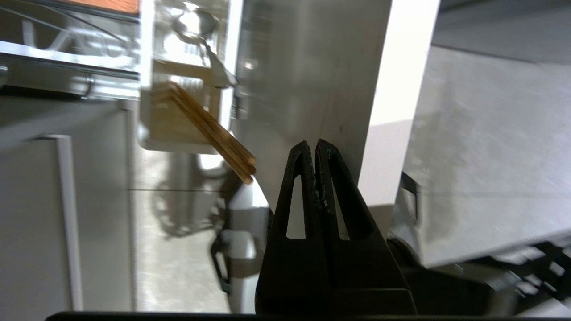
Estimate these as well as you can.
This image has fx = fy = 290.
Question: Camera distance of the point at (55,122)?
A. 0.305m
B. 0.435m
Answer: B

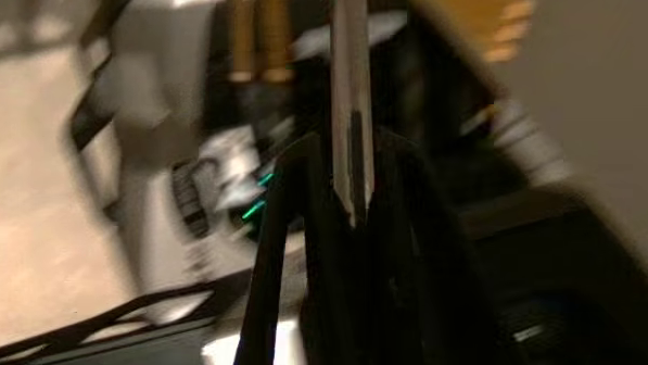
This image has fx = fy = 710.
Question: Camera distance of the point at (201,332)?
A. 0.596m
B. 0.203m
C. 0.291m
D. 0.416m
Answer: D

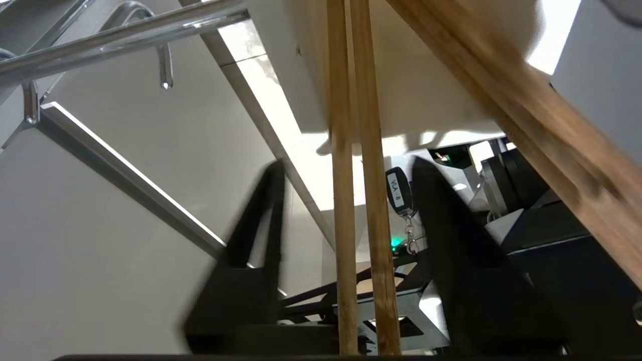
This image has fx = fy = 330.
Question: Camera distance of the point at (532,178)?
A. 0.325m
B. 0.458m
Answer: A

